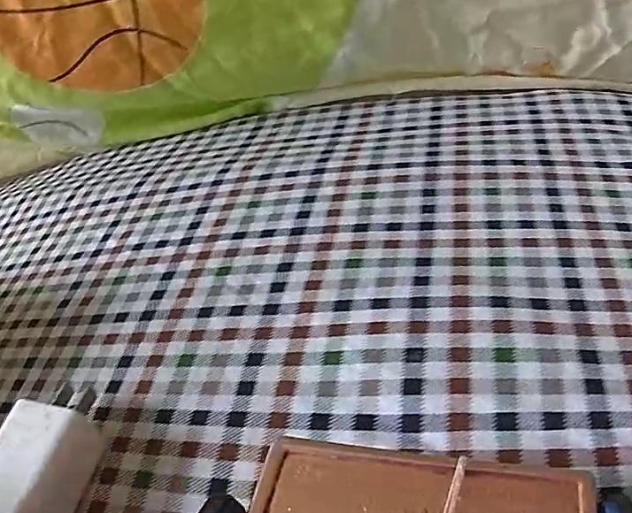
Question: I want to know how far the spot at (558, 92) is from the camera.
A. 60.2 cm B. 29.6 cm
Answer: B

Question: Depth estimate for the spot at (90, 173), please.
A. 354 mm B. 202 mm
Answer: A

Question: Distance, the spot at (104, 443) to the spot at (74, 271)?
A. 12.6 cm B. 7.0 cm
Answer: A

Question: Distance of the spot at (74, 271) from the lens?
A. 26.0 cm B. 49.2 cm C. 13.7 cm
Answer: A

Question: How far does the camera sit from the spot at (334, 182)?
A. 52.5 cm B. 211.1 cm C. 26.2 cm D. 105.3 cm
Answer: C

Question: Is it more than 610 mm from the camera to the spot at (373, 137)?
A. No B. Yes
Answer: A

